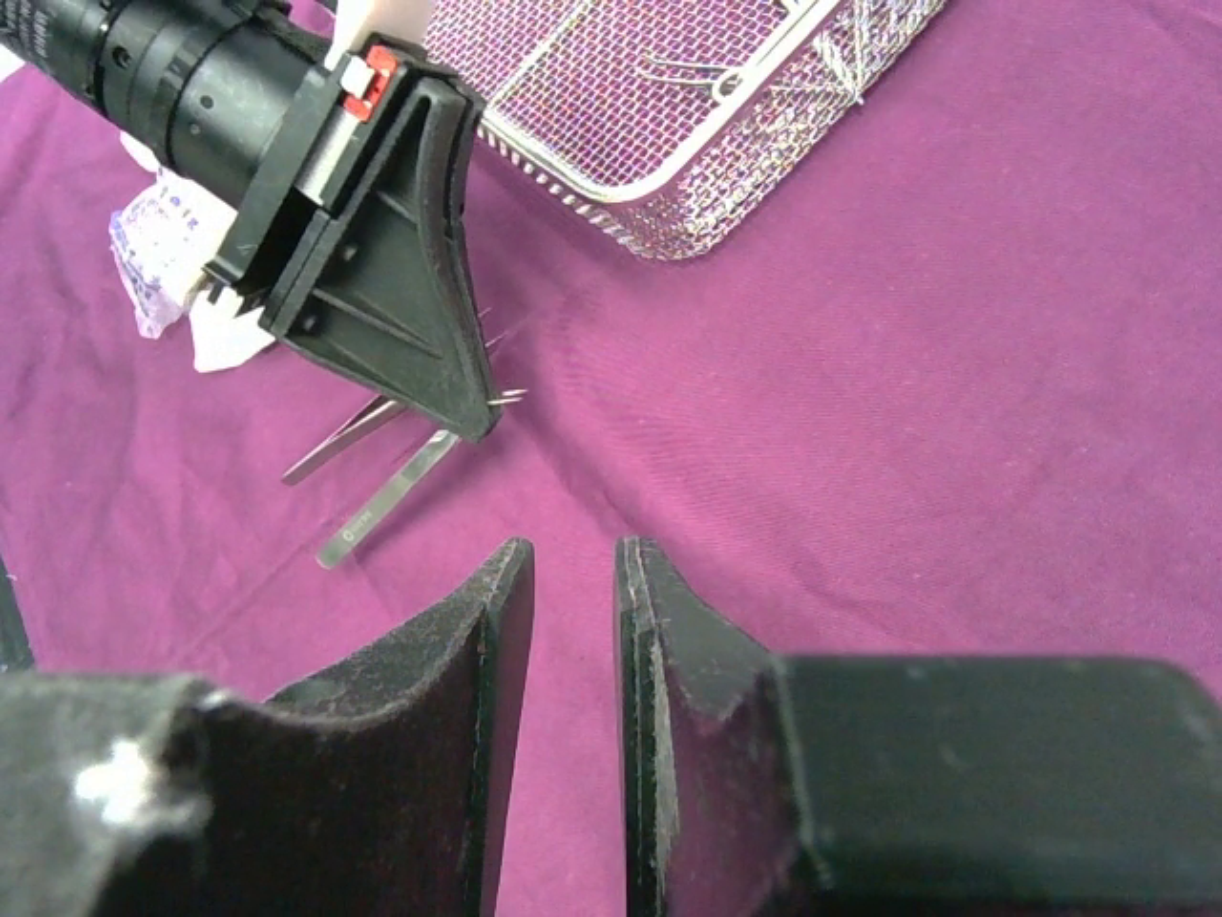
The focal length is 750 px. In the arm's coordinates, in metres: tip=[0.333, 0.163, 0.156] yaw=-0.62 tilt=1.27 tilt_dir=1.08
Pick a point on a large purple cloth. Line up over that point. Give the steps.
Large purple cloth: at (913, 421)
Where the gripper would land: (723, 638)
Error right in the image ≈ 0.074 m
Error up in the image ≈ 0.071 m
Image right, in the arm's axes = (cos(yaw), sin(yaw)) = (cos(-0.62), sin(-0.62)) = (0.814, -0.581)
Image up, in the arm's axes = (-sin(yaw), cos(yaw)) = (0.581, 0.814)
Move = error right × image right + error up × image up = 0.074 × (0.814, -0.581) + 0.071 × (0.581, 0.814) = (0.101, 0.015) m
Target = tip + move = (0.333, 0.163) + (0.101, 0.015) = (0.434, 0.178) m
Distance to move = √(0.101² + 0.015²) = 0.102 m
Lined up already (within 0.02 m)? 0.102 ≥ 0.02, so no
